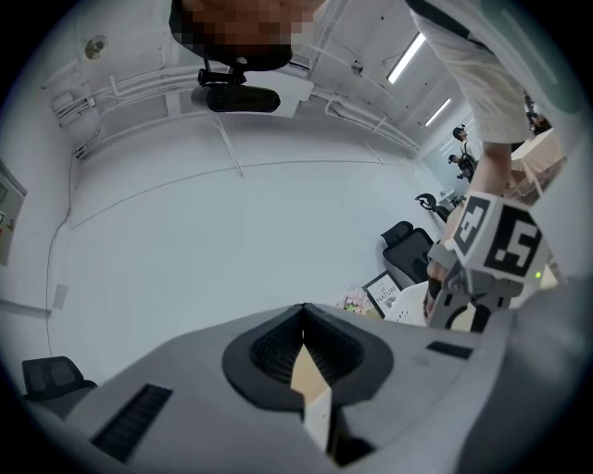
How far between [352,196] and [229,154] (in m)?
1.299

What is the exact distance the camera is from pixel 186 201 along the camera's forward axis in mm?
812

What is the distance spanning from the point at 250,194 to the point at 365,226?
1077 millimetres

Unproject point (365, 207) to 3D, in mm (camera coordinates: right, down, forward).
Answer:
(744, -309, 1417)

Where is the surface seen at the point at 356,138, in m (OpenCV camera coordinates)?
(1.195, -1.978, 2.365)

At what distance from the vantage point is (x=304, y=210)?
3.630 feet

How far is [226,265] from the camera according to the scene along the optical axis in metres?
0.752

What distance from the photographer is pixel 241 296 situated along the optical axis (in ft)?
2.323

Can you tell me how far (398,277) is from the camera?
1056mm

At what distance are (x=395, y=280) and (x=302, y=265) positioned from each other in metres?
0.547

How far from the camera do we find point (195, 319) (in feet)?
1.871

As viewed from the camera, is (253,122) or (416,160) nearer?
(253,122)

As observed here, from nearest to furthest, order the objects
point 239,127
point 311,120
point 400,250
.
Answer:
point 400,250 → point 239,127 → point 311,120

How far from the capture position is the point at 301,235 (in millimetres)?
1001

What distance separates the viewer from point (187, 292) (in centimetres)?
61.5

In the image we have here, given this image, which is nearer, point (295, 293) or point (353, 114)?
point (295, 293)

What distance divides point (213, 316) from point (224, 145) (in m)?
1.430

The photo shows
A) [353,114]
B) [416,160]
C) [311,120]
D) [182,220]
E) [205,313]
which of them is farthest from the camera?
[416,160]

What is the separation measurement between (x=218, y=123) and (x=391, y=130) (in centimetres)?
332.8

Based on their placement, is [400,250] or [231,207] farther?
[400,250]

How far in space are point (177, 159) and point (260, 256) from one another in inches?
44.66

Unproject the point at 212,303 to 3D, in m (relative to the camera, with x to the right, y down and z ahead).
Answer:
(-0.450, 0.359, 0.641)

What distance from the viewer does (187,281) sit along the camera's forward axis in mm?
636
